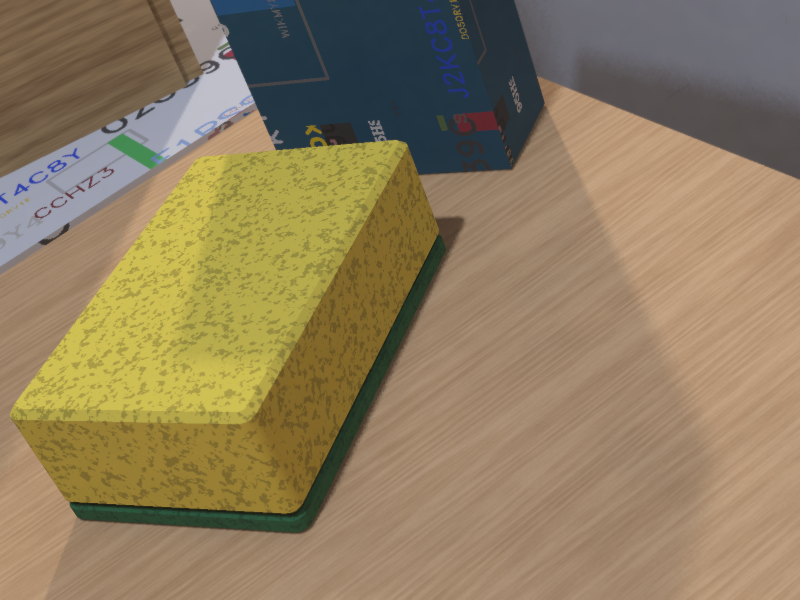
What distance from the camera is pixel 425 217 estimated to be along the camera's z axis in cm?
40.2

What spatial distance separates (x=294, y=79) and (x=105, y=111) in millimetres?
138

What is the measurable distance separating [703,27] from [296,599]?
762mm

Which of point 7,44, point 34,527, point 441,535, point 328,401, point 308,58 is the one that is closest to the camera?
point 441,535

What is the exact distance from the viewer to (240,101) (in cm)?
53.6

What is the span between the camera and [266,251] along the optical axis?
1.212 feet

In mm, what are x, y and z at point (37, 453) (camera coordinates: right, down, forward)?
(-94, 40, 356)

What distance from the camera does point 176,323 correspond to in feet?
1.168

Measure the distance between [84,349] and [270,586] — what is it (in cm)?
8.2

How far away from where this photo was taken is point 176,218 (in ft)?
1.310

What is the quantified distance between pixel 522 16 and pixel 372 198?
0.868 metres

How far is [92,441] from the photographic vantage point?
0.343 metres

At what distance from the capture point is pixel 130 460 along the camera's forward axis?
343mm

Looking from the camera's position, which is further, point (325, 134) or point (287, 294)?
point (325, 134)

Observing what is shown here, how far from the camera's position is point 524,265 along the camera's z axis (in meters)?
0.398

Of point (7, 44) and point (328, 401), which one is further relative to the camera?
point (7, 44)

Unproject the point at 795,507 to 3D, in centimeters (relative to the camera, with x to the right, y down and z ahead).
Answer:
(8.6, 4.5, 29.8)
